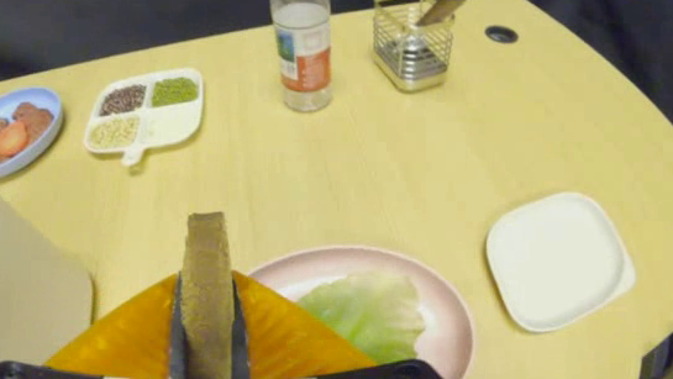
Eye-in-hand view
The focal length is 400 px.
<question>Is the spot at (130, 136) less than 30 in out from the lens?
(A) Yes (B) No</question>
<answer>(A)</answer>
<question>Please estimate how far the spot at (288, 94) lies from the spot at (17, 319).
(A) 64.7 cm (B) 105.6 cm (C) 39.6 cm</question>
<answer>(C)</answer>
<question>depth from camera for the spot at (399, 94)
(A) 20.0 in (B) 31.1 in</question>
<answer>(A)</answer>
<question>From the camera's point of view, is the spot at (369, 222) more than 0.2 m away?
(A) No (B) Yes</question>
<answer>(B)</answer>
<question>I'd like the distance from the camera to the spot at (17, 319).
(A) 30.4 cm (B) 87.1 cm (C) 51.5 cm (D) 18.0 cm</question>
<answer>(D)</answer>
